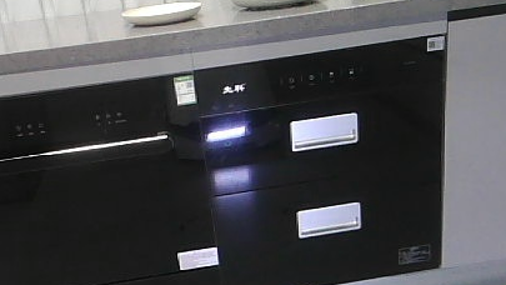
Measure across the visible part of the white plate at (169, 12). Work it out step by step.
Actual size ≈ 17.1 cm
Edges: (125, 18), (198, 9)
Size in pixels = √((198 - 125)² + (18 - 9)²) = 74 px
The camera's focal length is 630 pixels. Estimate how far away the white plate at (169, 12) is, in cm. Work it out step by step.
Depth = focal length · actual size / size in pixels = 630 · 17.1 / 74 = 145.6 cm
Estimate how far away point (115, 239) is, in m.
1.521
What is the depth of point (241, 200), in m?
1.527
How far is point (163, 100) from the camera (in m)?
1.405
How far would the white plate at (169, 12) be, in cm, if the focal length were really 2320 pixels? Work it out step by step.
Depth = focal length · actual size / size in pixels = 2320 · 17.1 / 74 = 536.1 cm
